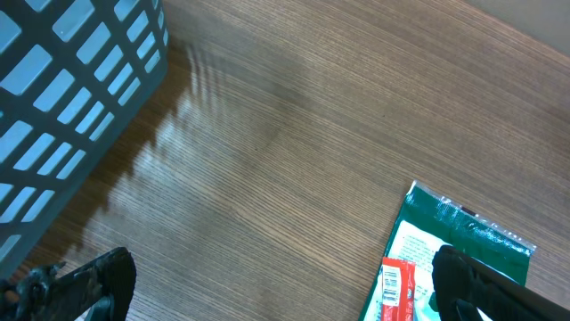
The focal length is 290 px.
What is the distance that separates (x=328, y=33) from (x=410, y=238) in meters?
0.248

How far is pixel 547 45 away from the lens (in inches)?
14.68

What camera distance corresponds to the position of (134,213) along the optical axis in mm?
270

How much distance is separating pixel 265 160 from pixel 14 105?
192mm

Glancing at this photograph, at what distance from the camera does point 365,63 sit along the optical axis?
339 mm

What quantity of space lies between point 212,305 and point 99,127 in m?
0.179

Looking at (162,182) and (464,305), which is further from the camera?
(162,182)

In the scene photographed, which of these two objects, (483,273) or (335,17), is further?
(335,17)

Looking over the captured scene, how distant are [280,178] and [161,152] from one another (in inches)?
4.79

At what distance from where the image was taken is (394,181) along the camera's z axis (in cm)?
30.4

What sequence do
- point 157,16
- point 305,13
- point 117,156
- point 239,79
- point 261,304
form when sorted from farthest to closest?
point 305,13 → point 239,79 → point 117,156 → point 261,304 → point 157,16

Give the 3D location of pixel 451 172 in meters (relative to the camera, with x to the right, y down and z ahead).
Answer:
(0.181, 0.012, 0.313)

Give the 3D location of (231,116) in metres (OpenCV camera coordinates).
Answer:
(-0.058, -0.047, 0.305)

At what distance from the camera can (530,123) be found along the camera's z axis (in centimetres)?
34.0

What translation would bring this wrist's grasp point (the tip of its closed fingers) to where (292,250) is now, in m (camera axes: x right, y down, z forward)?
(0.007, 0.051, 0.180)

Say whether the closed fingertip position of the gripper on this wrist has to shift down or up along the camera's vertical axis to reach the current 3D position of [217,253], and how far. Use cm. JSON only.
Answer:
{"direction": "down", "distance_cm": 5.2}

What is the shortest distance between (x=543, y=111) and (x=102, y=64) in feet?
1.523

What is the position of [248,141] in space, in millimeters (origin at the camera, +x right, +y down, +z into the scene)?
(-39, -21, 299)

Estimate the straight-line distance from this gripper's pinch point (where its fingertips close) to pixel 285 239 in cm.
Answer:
18.6

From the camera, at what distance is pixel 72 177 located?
0.790 feet

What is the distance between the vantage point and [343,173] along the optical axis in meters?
0.301

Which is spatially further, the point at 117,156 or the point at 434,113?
the point at 434,113

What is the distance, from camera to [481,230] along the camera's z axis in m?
0.295

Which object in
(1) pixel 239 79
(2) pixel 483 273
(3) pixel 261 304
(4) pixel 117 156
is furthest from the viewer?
(1) pixel 239 79

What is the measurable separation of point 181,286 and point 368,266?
0.573 feet

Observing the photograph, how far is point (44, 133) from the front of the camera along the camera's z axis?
0.179 m

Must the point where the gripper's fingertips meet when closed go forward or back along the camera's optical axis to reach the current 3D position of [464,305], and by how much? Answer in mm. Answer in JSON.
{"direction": "back", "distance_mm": 18}
